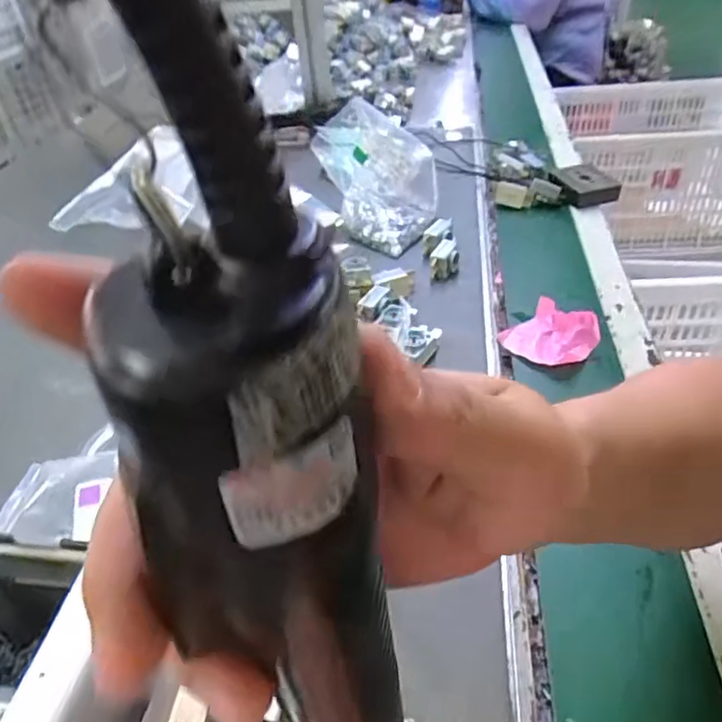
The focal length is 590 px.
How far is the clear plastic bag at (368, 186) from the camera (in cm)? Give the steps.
Opposite edges: (317, 128), (423, 234)
Physical size ≈ 18.2 cm
Size in the image = √((423 − 317)² + (234 − 128)²) = 150 px
Depth = focal length × physical size / size in the image = 590 × 18.2 / 150 = 71.6 cm
